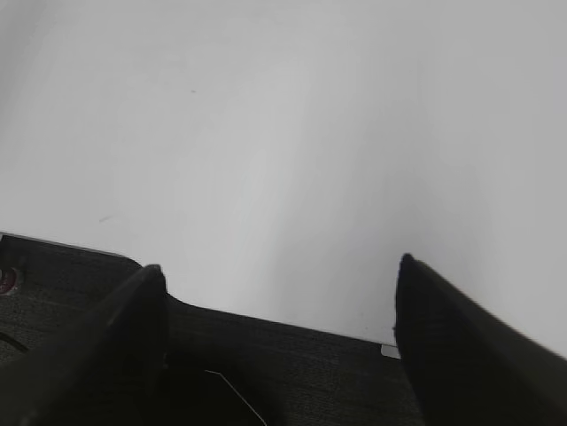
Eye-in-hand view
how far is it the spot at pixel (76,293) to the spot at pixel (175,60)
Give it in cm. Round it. 97 centimetres
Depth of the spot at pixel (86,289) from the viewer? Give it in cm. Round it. 115 centimetres
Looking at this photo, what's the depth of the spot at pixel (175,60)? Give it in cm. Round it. 37 centimetres
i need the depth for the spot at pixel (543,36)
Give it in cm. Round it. 37 centimetres
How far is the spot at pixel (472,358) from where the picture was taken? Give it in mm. 78 millimetres
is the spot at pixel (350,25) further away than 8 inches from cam yes
